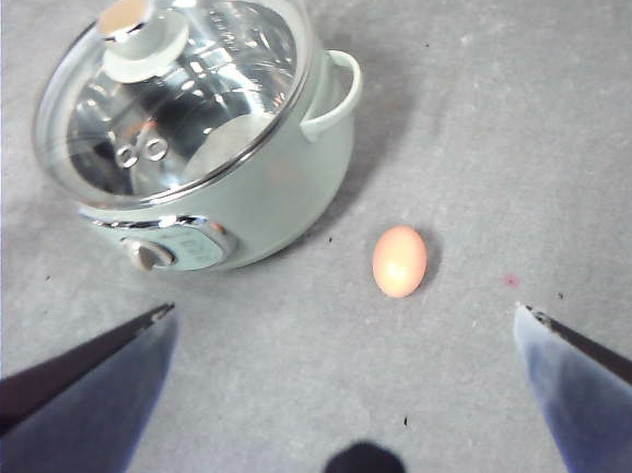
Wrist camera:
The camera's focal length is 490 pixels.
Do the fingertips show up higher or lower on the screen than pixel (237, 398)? Higher
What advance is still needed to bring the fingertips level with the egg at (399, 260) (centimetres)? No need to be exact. 23 centimetres
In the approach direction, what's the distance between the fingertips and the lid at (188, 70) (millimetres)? 357 millimetres
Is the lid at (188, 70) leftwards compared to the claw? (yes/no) Yes
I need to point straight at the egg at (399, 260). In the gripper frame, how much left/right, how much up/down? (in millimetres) Right: 32 millimetres, down: 92 millimetres
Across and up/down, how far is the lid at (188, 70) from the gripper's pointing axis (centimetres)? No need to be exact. Left: 15 centimetres, up: 4 centimetres
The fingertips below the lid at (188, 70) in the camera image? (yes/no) Yes
